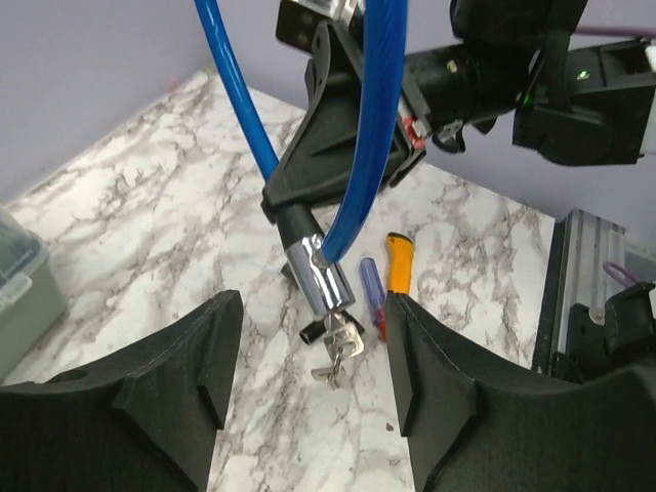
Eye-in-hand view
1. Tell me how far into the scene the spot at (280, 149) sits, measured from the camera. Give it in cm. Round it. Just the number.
68
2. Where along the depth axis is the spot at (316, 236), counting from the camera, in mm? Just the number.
209
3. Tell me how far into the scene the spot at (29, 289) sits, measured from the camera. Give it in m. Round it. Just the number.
0.37
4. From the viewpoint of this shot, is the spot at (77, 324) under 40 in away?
Yep
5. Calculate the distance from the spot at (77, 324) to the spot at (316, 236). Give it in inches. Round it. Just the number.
15
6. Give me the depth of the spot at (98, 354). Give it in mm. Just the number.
437
